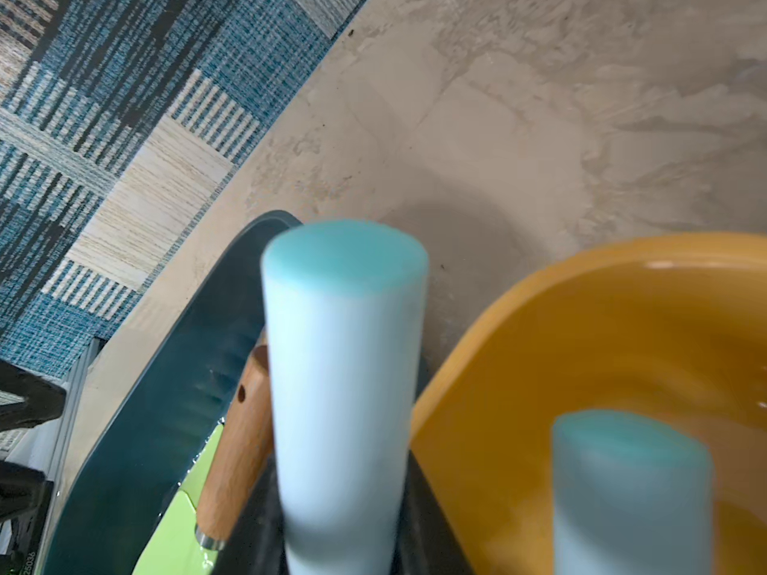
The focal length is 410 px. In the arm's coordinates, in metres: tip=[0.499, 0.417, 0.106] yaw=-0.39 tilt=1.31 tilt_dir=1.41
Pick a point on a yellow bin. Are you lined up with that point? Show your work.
Yellow bin: at (755, 340)
Going straight down, the gripper lands at: (496, 543)
Error right in the picture ≈ 0.088 m
Error up in the picture ≈ 0.021 m
Picture right, in the arm's axes = (cos(yaw), sin(yaw)) = (cos(-0.39), sin(-0.39)) = (0.925, -0.380)
Picture up, in the arm's axes = (-sin(yaw), cos(yaw)) = (0.380, 0.925)
Move = error right * picture right + error up * picture up = 0.088 * (0.925, -0.380) + 0.021 * (0.380, 0.925) = (0.089, -0.014) m
Goal = tip + move = (0.499, 0.417) + (0.089, -0.014) = (0.588, 0.403) m
Distance to move = sqrt(0.089^2 + (-0.014)^2) = 0.090 m
Lined up (within 0.02 m)? 0.090 >= 0.02, so no
